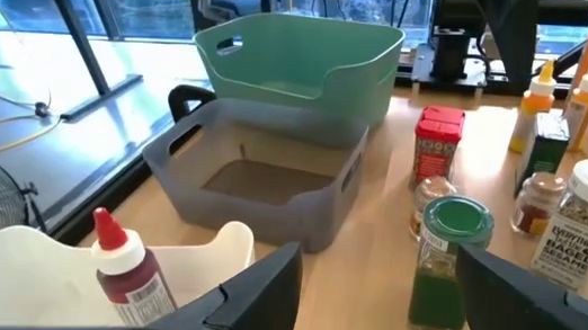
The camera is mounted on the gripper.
**Is it false that the red-capped sauce bottle at x=124, y=274 sits right of the photo's centre?**
yes

**In the camera's view, should the gripper head right or left to get from the green-capped jar to the red-capped sauce bottle at x=124, y=274?**
left

**If you read the photo like a line of Hebrew text, does the green-capped jar come after or before the middle?**
before

